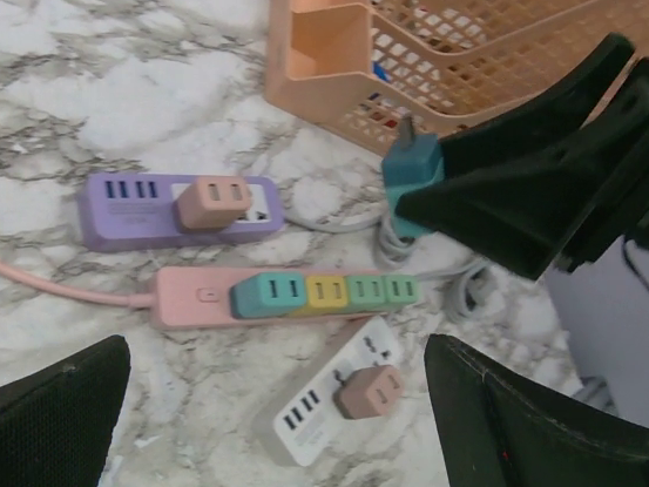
| the plug at (371,392) aperture needed (inches) | 1.6 |
| physical length of the plug at (371,392) (inches) | 2.2 |
| range the purple USB block at (126,200) to the plug at (371,392) (inches) | 9.1 |
